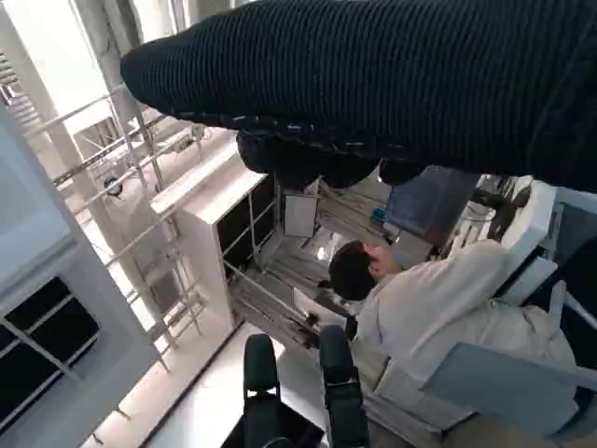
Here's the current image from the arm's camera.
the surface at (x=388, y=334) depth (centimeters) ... 110
